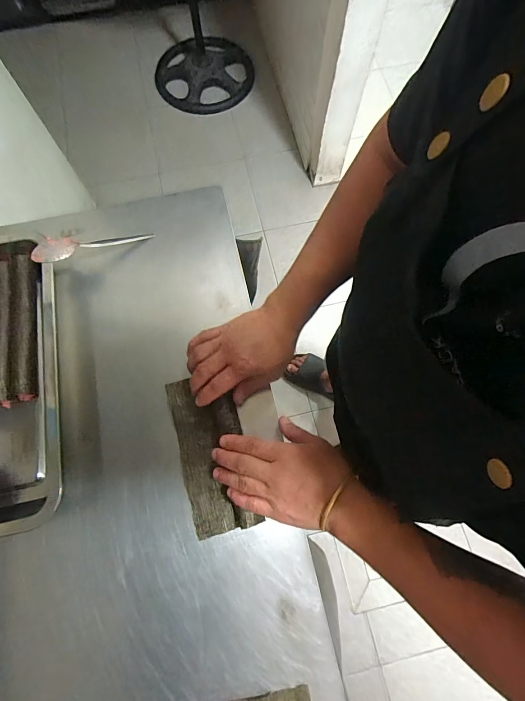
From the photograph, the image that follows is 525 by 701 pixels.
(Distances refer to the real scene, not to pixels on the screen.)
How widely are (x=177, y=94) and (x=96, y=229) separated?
1.508m

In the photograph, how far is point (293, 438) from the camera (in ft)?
1.415

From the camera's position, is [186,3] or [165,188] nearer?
[165,188]

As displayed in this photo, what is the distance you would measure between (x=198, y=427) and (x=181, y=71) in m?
1.913

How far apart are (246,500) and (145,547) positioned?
147 mm

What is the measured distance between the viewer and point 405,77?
185.4 cm

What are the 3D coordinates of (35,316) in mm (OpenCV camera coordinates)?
(-332, -49, 506)

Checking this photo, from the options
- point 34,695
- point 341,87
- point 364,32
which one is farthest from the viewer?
point 341,87

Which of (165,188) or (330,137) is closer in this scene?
(330,137)

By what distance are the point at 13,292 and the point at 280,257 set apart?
1.090 metres

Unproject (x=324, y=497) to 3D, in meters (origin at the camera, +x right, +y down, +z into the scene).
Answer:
(0.066, 0.155, 0.366)

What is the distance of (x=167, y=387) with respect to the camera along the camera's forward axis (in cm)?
48.4

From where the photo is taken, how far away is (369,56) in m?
1.093

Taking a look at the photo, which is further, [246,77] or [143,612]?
[246,77]

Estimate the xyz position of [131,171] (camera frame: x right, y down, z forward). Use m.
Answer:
(-0.681, -0.932, 1.803)

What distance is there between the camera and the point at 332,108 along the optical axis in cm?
122.5

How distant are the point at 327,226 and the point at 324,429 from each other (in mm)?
961

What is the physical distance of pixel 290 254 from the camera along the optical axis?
1.456 meters

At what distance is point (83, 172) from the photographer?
5.542 ft

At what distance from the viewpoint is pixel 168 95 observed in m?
1.662

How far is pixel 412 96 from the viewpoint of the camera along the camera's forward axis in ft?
0.943

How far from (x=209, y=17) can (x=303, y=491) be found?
7.649ft

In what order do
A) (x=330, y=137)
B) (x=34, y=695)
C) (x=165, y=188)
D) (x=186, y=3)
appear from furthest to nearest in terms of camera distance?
(x=186, y=3) > (x=165, y=188) > (x=330, y=137) > (x=34, y=695)
